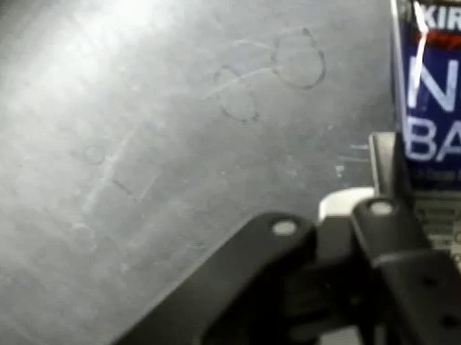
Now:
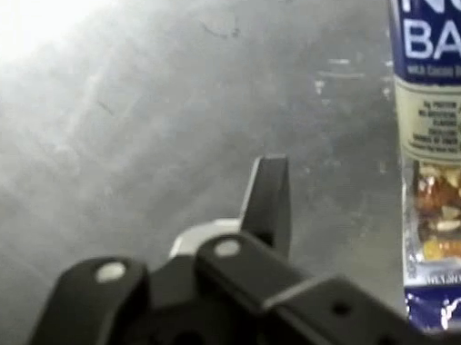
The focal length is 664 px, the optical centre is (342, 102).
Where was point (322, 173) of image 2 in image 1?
hidden
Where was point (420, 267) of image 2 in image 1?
out of view
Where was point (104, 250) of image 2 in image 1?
[119, 326]
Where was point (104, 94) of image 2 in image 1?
[122, 174]
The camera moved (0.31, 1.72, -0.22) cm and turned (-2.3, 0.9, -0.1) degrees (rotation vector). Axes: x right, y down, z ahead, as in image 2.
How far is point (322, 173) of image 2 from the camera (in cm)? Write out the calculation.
Same point in image 1: hidden, so can't triangulate
Depth ≈ 21.5 cm
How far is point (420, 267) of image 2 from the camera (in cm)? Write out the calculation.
Same point in image 1: out of view, so can't triangulate
Depth ≈ 20.8 cm
